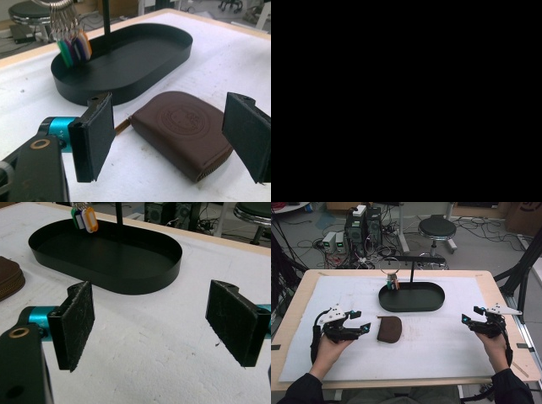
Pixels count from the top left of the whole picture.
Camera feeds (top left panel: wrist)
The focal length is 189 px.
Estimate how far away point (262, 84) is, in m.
0.329
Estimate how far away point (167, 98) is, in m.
0.238
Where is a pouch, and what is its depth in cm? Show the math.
Location: (181, 125)
Edge pixels: (153, 99), (223, 161)
Span in pixels = √((223 − 153)² + (161 − 99)²) = 94 px
Actual span ≈ 10.6 cm
Depth = focal length × actual span / span in pixels = 189 × 10.6 / 94 = 21.3 cm
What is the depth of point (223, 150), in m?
0.184
